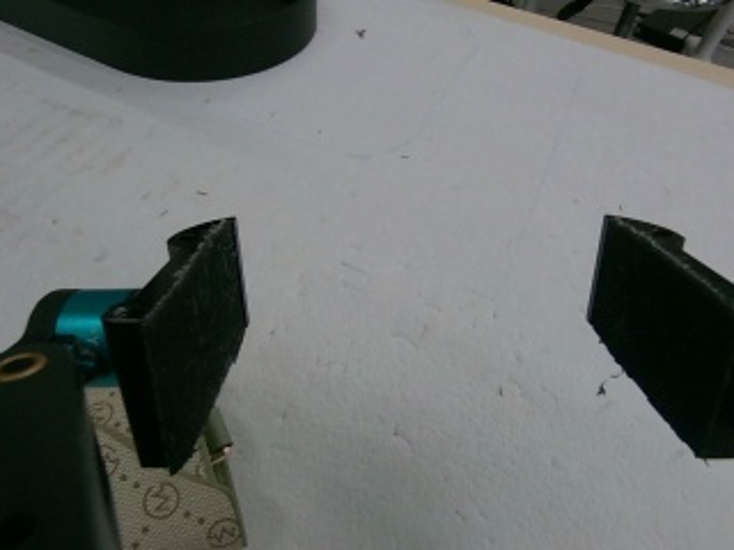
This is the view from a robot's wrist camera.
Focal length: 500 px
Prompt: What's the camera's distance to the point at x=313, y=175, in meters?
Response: 0.245

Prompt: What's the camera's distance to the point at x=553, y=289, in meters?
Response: 0.210

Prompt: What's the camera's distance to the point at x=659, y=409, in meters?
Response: 0.091

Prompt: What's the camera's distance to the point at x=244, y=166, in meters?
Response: 0.247

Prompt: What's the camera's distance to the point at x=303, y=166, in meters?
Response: 0.250

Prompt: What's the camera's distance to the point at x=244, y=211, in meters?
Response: 0.227

